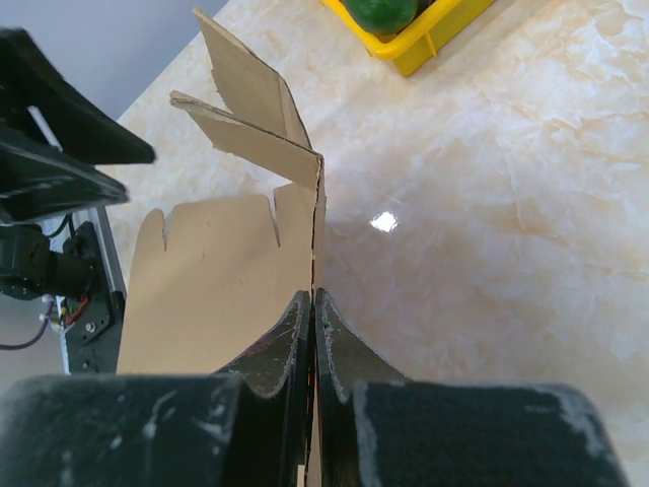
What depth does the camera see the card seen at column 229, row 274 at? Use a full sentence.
From the lens, the card seen at column 229, row 274 is about 46.4 cm away.

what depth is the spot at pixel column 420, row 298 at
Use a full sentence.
The spot at pixel column 420, row 298 has a depth from the camera of 36.4 cm.

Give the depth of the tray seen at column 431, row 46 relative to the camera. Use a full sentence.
In this image, the depth of the tray seen at column 431, row 46 is roughly 39.6 cm.

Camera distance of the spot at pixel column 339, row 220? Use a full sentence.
The spot at pixel column 339, row 220 appears at a camera distance of 42.6 cm.

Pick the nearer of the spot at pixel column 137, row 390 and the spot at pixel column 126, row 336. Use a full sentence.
The spot at pixel column 137, row 390 and the spot at pixel column 126, row 336 differ in depth, and the closer of them is the spot at pixel column 137, row 390.

